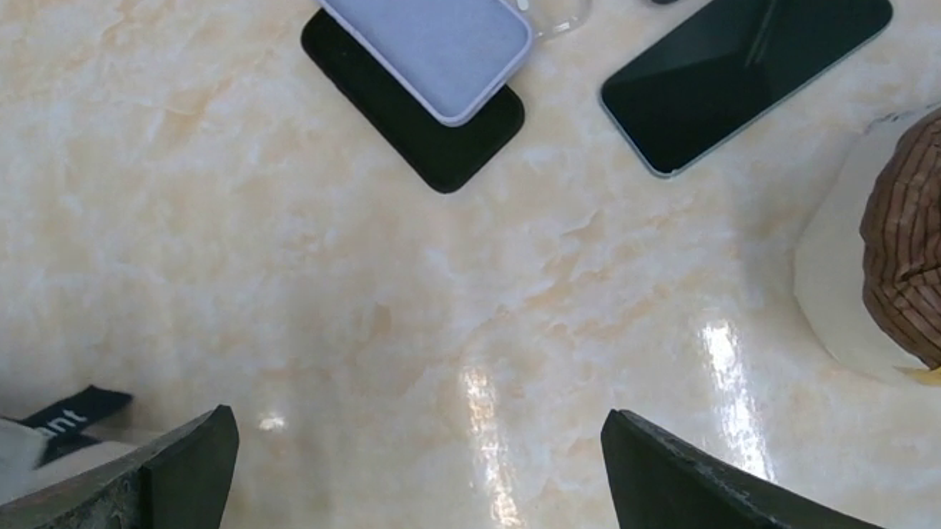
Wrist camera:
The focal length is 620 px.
Where, left or right, would the phone at (765, 39) be in a left-right mirrored copy of the picture?
1. right
2. left
Answer: 2.
To place a caption next to the phone at (765, 39) inside the gap between the phone at (765, 39) and the gripper, should it sit to the left or right of the phone at (765, 39)?
1. left
2. right
Answer: 1.
